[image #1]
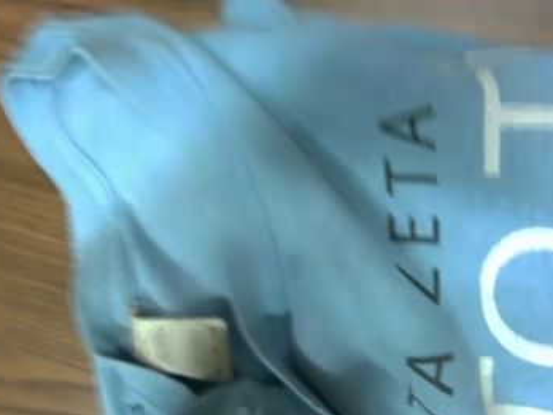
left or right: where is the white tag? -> Left
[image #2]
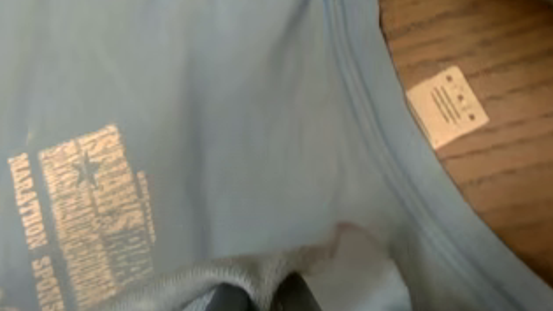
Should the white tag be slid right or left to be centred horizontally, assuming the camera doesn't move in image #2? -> Left
